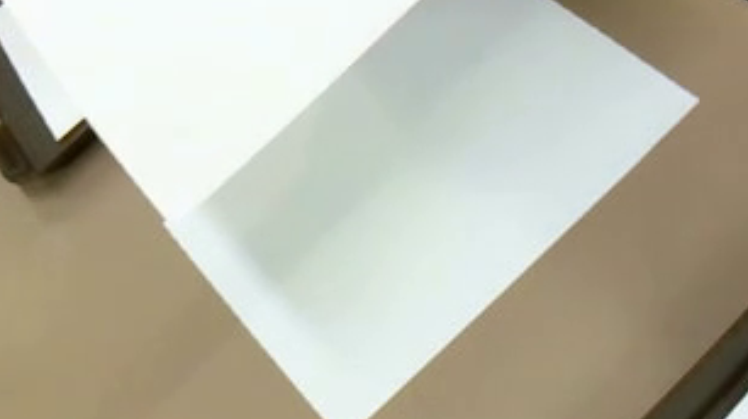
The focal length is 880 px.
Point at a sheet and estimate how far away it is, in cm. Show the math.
Location: (490, 115)
Endpoints: (253, 333), (590, 30)
Apparent size = sqrt((590 - 253)^2 + (333 - 30)^2) = 453 px
Real size ≈ 29.1 cm
Depth = focal length * real size / apparent size = 880 * 29.1 / 453 = 56.5 cm
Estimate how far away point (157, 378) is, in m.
0.540
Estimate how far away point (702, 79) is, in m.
0.515
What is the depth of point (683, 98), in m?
0.514
